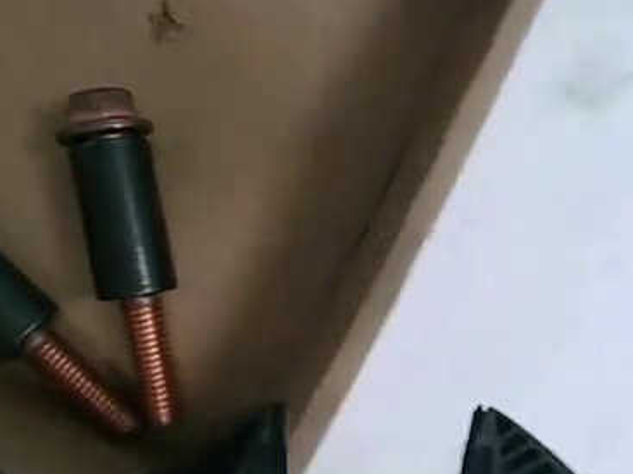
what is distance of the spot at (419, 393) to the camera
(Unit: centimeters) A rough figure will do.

I'd estimate 20cm.

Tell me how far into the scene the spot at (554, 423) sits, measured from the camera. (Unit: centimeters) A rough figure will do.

I'd say 20cm.

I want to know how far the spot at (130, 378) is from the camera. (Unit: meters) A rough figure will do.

I'd estimate 0.19m.

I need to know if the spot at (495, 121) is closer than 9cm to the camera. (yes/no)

No.

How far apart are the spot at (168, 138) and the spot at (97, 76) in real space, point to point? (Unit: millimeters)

Around 22mm.

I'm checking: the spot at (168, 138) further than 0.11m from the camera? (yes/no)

Yes.

